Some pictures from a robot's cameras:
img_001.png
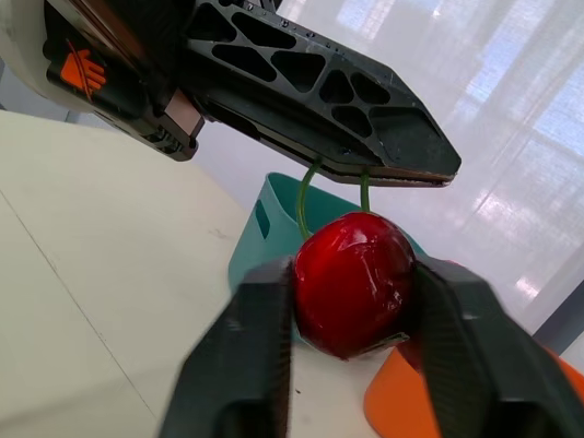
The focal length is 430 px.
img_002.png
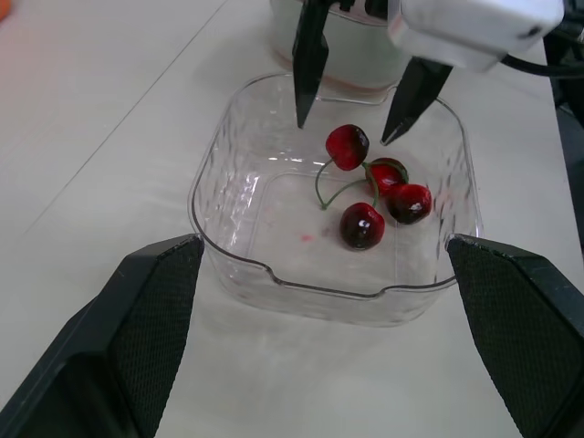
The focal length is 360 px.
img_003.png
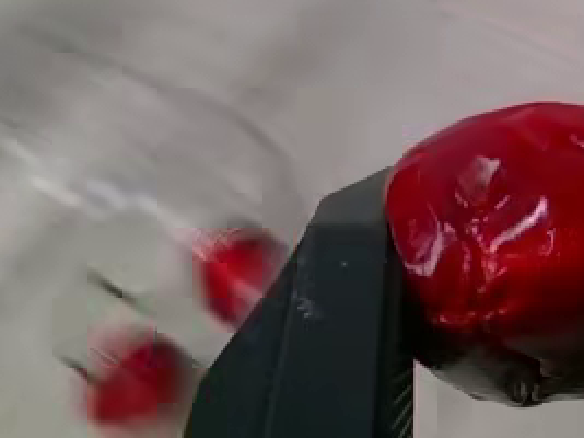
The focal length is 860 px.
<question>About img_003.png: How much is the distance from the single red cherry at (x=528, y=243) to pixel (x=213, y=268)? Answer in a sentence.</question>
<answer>The real-world distance between the single red cherry at (x=528, y=243) and pixel (x=213, y=268) is approximately 232 mm.</answer>
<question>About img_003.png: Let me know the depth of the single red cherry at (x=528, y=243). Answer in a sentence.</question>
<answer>The estimated depth of the single red cherry at (x=528, y=243) from the camera is 69 mm.</answer>
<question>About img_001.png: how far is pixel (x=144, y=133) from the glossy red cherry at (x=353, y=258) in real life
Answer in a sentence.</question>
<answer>Measured point to point, the glossy red cherry at (x=353, y=258) and pixel (x=144, y=133) are 72 mm apart.</answer>
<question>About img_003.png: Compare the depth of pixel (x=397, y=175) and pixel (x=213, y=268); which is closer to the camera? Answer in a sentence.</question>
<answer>Out of pixel (x=397, y=175) and pixel (x=213, y=268), closest to the camera is pixel (x=397, y=175).</answer>
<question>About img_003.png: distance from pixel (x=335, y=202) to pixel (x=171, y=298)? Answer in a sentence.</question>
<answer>A string stretched from pixel (x=335, y=202) to pixel (x=171, y=298) would measure 221 mm.</answer>
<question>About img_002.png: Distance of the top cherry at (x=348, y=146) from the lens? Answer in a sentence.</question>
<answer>The camera's distance to the top cherry at (x=348, y=146) comes out to 259 mm.</answer>
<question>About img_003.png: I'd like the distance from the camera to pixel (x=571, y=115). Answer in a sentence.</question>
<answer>The distance between the lens and pixel (x=571, y=115) is 76 mm.</answer>
